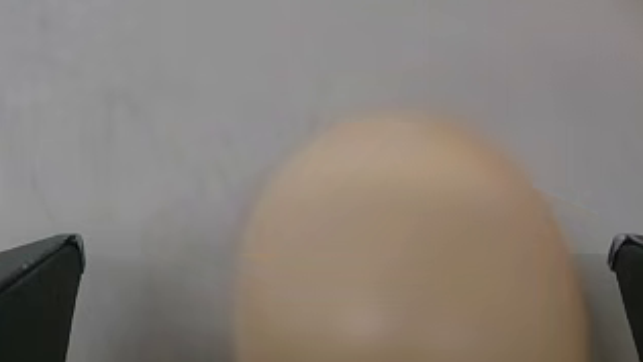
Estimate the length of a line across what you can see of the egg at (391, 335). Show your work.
Real span ≈ 4.1 cm
Edge pixels: (233, 335), (588, 335)
Span in the image = 588 − 233 = 355 px
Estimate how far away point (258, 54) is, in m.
0.13
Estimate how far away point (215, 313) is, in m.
0.11
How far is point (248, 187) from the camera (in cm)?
12.2
